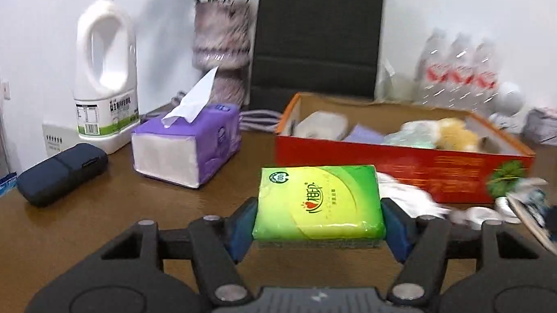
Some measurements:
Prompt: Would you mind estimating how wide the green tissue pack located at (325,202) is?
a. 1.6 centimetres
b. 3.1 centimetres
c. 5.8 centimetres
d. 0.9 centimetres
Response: c. 5.8 centimetres

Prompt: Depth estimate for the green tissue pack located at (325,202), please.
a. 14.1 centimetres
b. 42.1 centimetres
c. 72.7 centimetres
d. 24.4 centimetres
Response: a. 14.1 centimetres

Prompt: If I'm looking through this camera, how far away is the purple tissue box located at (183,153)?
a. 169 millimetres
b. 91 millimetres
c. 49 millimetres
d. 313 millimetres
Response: d. 313 millimetres

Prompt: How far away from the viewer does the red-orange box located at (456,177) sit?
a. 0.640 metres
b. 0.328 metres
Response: b. 0.328 metres

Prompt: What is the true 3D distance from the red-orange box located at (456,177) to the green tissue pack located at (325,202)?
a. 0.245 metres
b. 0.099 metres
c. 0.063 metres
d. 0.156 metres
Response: a. 0.245 metres

